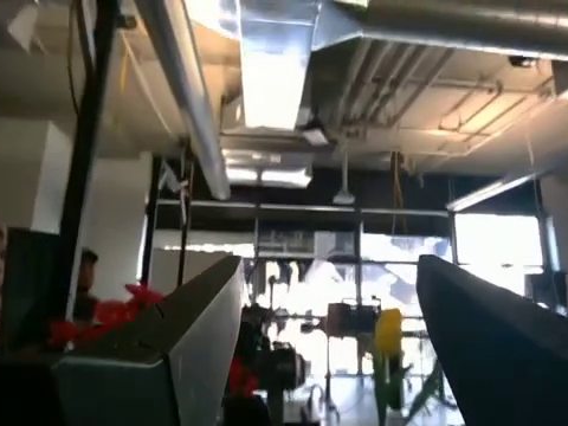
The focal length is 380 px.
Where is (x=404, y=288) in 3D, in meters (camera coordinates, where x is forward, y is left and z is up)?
(4.407, -1.404, -0.874)

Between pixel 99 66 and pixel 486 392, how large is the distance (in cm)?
90.0

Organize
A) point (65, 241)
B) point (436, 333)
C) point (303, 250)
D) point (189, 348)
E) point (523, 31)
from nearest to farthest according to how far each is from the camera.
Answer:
point (189, 348)
point (436, 333)
point (65, 241)
point (523, 31)
point (303, 250)

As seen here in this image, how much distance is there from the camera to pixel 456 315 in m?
0.084

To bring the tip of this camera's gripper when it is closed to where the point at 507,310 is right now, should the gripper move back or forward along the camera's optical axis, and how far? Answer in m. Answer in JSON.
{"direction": "back", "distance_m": 0.039}

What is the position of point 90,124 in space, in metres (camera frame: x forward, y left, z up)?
(0.774, 0.383, 0.175)

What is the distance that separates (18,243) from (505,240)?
5.128m

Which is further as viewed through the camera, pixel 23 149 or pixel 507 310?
pixel 23 149

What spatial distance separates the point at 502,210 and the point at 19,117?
5105 mm

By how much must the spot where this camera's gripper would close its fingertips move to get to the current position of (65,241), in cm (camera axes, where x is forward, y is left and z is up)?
(64.5, 43.4, -3.8)

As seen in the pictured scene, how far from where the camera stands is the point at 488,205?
15.022 feet

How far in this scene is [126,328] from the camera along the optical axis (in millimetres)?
66

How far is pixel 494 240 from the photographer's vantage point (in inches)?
175.82

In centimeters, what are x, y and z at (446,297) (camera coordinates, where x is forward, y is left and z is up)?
(8.8, -3.8, -2.0)

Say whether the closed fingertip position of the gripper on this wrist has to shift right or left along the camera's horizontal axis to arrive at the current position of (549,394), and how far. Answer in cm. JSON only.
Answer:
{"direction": "right", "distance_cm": 2.6}

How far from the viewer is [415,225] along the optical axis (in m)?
4.622

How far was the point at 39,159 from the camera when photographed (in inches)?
128.28

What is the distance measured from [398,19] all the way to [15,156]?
10.308ft

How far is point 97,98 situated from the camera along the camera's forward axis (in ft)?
2.575

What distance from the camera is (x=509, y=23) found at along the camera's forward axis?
73.98 inches

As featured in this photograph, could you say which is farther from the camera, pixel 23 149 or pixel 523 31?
pixel 23 149

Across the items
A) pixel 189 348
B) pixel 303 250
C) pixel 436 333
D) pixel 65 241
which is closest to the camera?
pixel 189 348

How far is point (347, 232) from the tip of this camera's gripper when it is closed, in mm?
4584

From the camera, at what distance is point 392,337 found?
0.490 meters

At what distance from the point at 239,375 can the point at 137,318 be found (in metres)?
0.635

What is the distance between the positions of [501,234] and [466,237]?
0.406 m

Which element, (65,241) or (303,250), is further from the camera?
(303,250)
